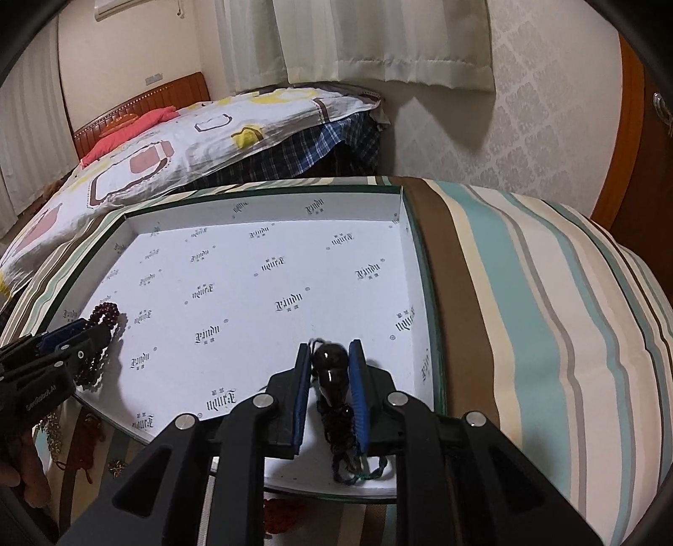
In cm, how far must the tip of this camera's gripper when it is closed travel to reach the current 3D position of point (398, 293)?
6.8

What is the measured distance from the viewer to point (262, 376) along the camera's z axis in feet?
0.443

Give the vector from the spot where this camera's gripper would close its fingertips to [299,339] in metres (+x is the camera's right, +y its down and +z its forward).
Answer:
(-0.018, -0.006, 0.020)

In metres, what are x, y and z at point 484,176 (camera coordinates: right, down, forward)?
(0.444, -0.317, 0.583)

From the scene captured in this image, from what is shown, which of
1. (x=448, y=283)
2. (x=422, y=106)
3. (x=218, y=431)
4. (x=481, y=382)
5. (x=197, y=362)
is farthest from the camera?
(x=422, y=106)

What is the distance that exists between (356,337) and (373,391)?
0.066 meters

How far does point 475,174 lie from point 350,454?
769 millimetres

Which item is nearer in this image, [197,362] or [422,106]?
[197,362]

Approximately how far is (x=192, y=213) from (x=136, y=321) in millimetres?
128

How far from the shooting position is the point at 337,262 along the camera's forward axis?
0.629ft

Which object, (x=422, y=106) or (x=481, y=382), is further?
(x=422, y=106)

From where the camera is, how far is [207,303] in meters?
0.175

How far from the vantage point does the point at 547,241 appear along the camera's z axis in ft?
0.606

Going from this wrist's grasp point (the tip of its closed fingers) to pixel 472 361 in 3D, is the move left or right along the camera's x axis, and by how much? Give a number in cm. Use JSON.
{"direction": "right", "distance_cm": 8.1}

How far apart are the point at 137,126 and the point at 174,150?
1558 mm

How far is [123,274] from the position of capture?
211 mm

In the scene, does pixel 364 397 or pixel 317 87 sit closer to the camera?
pixel 364 397

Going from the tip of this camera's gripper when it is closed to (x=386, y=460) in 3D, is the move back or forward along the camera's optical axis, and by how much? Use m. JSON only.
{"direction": "back", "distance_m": 0.033}

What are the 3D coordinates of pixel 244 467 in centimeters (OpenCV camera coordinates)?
(-2.0, 4.2, 4.7)

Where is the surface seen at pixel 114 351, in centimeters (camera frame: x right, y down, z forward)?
(-17.1, 5.1, 14.9)

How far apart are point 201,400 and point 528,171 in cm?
76.9

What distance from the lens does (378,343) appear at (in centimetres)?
14.4

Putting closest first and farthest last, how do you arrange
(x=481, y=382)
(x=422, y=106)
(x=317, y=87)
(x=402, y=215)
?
(x=481, y=382), (x=402, y=215), (x=422, y=106), (x=317, y=87)

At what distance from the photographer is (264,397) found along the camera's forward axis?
7.6 cm

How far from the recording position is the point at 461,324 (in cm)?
14.3

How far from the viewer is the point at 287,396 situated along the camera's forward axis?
8.0 cm

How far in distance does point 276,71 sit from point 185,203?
3.642ft
